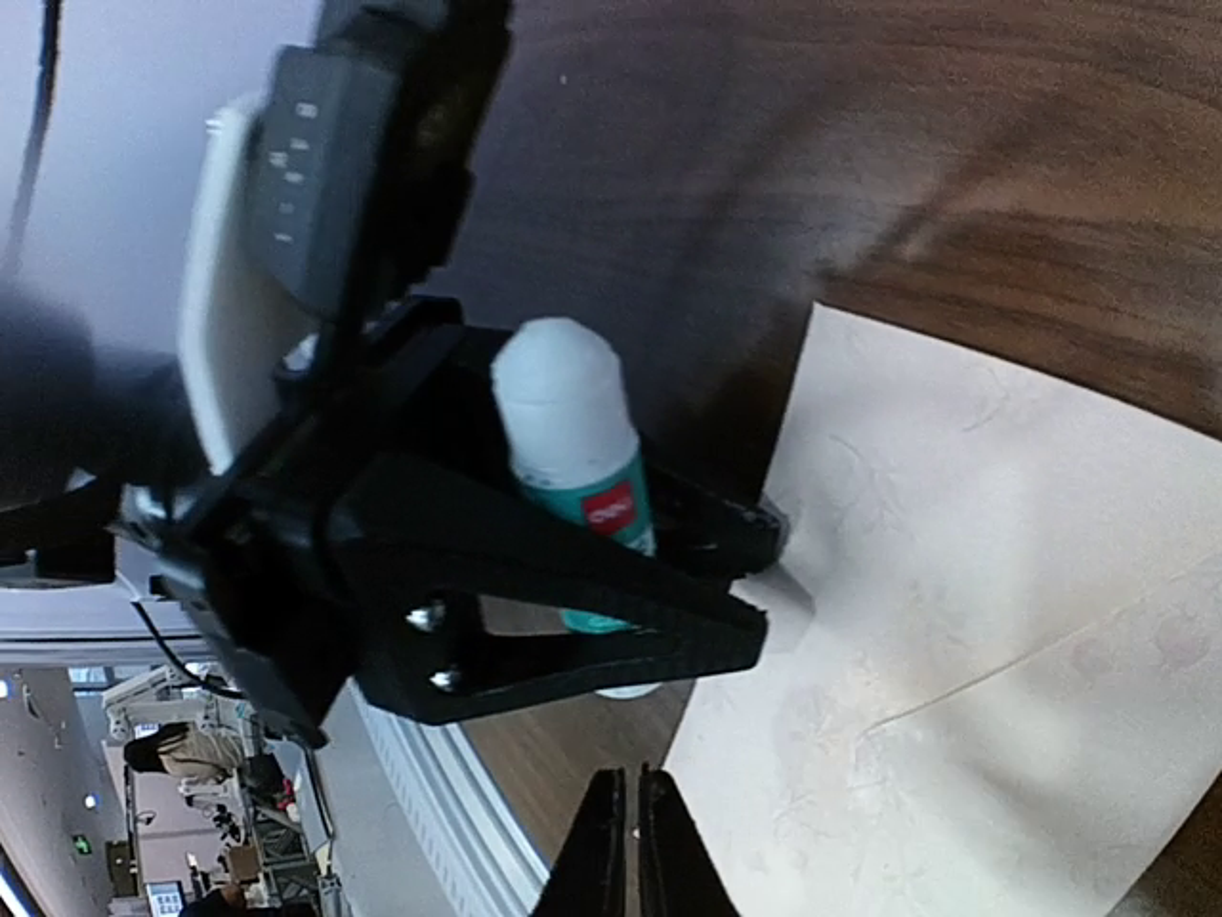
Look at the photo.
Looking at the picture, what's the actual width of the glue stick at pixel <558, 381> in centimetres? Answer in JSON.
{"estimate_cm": 2.1}
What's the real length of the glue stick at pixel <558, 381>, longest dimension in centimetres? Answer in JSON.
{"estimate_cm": 3.7}
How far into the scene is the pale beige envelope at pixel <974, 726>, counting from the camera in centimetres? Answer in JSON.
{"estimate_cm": 10.1}
